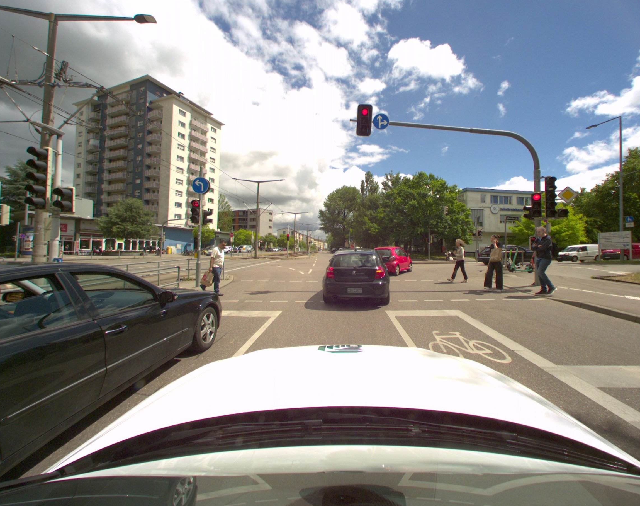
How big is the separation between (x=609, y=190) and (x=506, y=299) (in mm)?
20367

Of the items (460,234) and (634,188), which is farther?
(460,234)

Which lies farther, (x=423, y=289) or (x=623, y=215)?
(x=623, y=215)

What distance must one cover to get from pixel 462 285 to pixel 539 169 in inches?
186

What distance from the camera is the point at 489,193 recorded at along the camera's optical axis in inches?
1591

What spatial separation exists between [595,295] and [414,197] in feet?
103

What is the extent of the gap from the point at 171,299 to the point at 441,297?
674cm

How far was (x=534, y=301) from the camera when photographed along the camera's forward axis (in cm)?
668

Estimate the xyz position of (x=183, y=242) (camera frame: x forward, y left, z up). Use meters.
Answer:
(63.44, 30.72, 2.53)

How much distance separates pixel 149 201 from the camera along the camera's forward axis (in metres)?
66.5

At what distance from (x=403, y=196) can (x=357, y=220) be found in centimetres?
1635

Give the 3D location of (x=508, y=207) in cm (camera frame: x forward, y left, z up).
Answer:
(4060, -2974, 713)

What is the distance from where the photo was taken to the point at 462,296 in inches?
294

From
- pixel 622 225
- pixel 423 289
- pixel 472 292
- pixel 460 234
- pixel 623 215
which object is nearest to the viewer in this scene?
pixel 472 292

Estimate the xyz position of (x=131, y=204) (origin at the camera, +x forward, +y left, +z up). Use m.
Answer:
(44.44, 29.67, 7.60)

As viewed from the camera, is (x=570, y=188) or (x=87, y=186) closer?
(x=570, y=188)

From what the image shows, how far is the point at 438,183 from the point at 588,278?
29.6 meters

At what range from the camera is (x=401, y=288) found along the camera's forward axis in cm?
908

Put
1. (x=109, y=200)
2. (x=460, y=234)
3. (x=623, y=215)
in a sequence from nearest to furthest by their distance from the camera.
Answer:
(x=623, y=215) < (x=460, y=234) < (x=109, y=200)

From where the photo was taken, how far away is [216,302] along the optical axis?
4.54 metres

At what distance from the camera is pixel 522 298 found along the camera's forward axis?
7041mm

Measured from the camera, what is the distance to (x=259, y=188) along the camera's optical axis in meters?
33.9

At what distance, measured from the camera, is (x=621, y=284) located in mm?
10556
